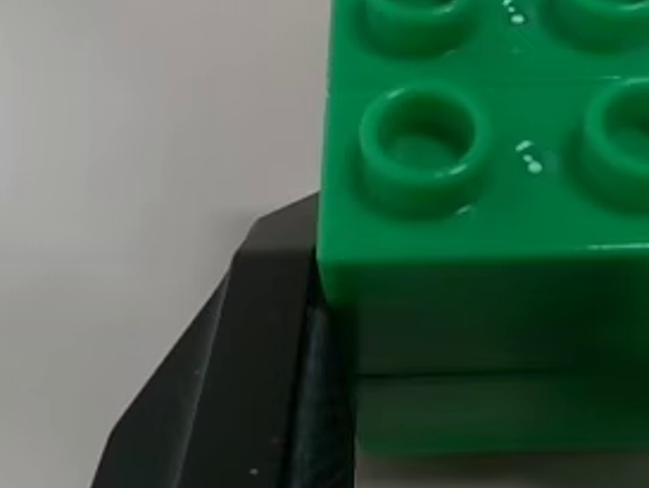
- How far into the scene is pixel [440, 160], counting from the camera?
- Approx. 2.9 in
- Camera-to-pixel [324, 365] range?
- Approx. 2.8 in
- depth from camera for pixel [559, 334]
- Approx. 3.0 in
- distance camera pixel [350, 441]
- Approx. 3.4 in
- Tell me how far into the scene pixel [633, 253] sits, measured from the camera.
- Approx. 2.6 in
